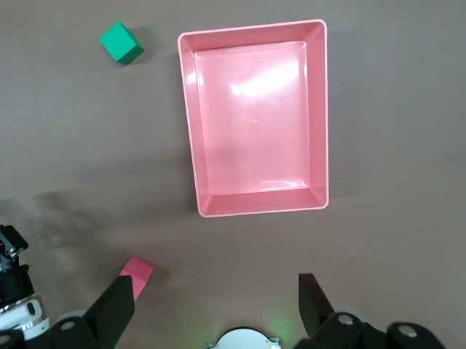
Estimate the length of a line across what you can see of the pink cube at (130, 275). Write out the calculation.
Real size ≈ 5.9 cm
Edges: (122, 270), (145, 284)
Size in the image = √((145 − 122)² + (284 − 270)²) = 27 px
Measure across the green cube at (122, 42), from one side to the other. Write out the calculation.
Real size ≈ 5.4 cm
Edges: (110, 54), (133, 34)
Size in the image = √((133 − 110)² + (54 − 34)²) = 30 px
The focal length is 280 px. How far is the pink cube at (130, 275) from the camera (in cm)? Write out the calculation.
Distance = focal length × real size / size in the image = 280 × 5.9 / 27 = 61.2 cm
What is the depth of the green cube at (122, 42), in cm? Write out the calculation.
Distance = focal length × real size / size in the image = 280 × 5.4 / 30 = 50.4 cm
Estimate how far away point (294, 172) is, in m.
0.602
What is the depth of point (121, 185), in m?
0.620
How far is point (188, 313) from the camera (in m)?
0.699
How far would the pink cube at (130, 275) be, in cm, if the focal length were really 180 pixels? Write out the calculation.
Distance = focal length × real size / size in the image = 180 × 5.9 / 27 = 39.3 cm
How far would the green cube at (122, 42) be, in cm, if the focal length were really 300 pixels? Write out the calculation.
Distance = focal length × real size / size in the image = 300 × 5.4 / 30 = 54.0 cm
